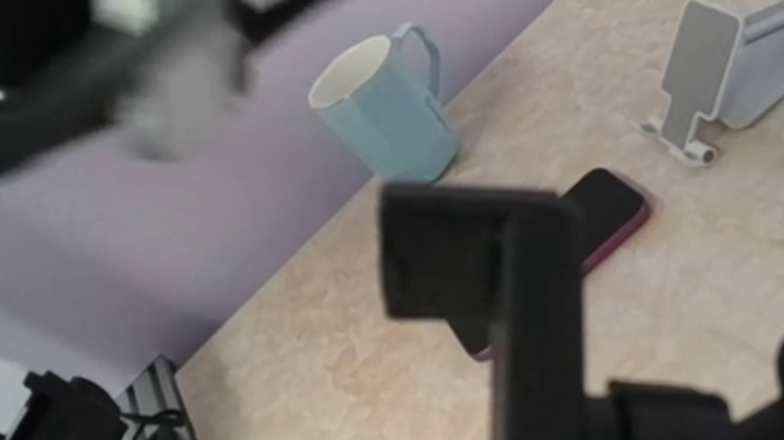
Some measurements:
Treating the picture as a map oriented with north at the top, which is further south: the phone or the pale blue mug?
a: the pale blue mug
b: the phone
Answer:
b
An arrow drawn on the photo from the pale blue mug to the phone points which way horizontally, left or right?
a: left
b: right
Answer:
b
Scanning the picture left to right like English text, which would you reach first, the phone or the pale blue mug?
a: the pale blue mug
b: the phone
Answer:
a
